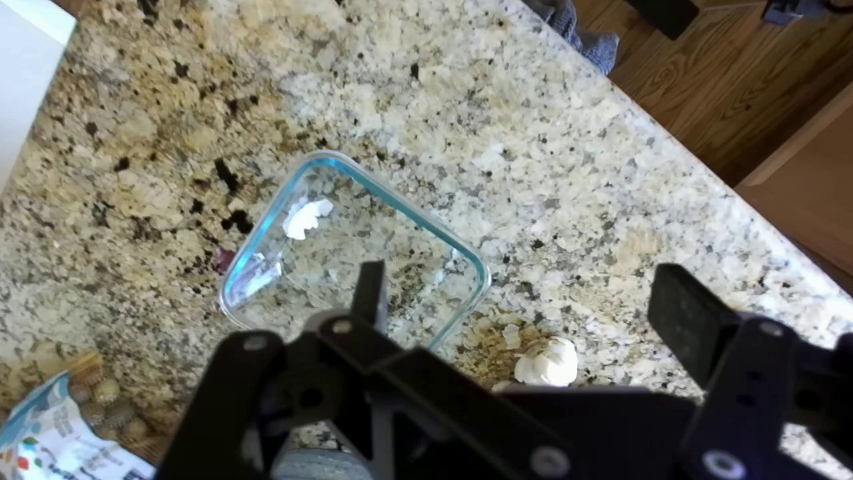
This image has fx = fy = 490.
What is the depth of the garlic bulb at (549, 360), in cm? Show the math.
True span: about 4.9 cm
Edges: (518, 359), (577, 362)
Span in pixels = sqrt((577 - 518)^2 + (362 - 359)^2) = 59 px
Depth = focal length * true span / span in pixels = 490 * 4.9 / 59 = 40.7 cm
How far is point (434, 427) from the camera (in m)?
0.081
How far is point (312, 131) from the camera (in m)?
0.386
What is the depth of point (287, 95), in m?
0.378
